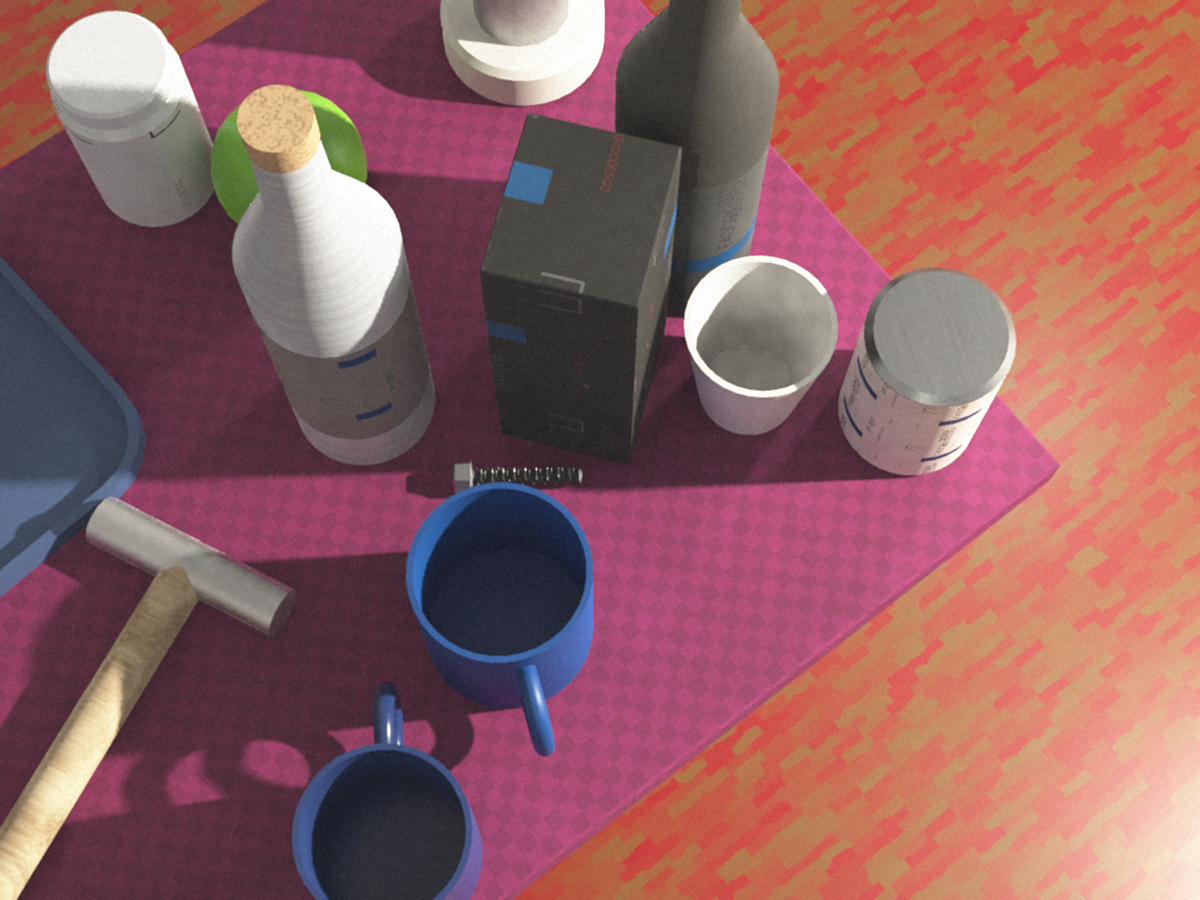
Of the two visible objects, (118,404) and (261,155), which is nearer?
(261,155)

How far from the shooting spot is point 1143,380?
6.456 feet

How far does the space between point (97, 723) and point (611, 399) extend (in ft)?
0.991

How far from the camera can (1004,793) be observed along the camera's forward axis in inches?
71.63

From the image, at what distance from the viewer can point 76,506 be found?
980 millimetres

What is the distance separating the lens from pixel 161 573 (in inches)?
37.30

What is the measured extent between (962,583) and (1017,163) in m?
0.492

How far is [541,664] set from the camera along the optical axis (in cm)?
87.3

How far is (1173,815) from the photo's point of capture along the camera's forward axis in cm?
181.3

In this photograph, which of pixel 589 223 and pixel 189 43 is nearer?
pixel 589 223

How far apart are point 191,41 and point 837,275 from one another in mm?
1283

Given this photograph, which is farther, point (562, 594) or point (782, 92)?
point (782, 92)

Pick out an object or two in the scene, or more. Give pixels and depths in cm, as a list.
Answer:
- box (579, 284): 80.1 cm
- can (925, 370): 89.2 cm

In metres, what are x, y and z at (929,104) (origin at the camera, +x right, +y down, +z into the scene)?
(0.370, -0.388, 2.080)

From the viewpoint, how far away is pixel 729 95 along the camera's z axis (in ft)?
2.711

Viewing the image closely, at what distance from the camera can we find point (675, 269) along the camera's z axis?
3.160 feet

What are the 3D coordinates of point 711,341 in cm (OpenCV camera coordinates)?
(6.0, -5.8, 98.9)

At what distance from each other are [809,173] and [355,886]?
130.0 centimetres
